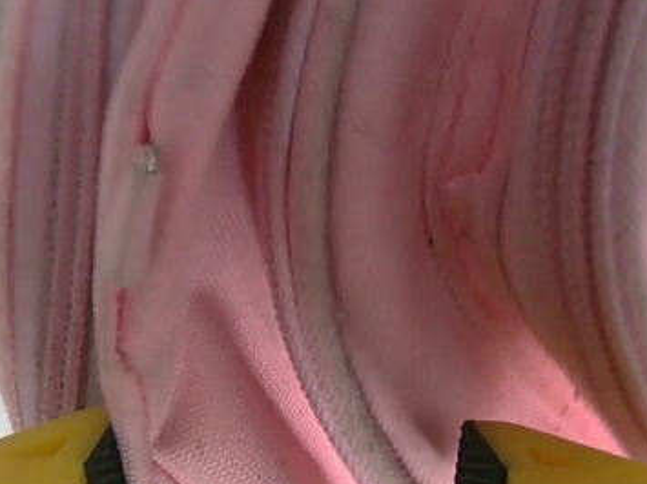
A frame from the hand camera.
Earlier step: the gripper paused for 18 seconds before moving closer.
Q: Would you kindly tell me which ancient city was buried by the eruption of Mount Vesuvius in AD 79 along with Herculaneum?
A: The city was Pompeii.
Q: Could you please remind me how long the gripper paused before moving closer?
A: The gripper paused for 18 seconds.
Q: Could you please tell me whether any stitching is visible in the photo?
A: Yes, it is.
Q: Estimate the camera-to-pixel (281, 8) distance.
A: 5.1 inches.
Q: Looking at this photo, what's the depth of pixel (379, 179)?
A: 5.6 inches.
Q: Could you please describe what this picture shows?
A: It is a close-up of folded, stitched fabric with seams and curved edges, with two gripper fingertips at the bottom of the view.
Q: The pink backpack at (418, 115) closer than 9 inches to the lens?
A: Yes.
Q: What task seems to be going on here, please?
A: Handling or gripping a fabric item, possibly a bag.
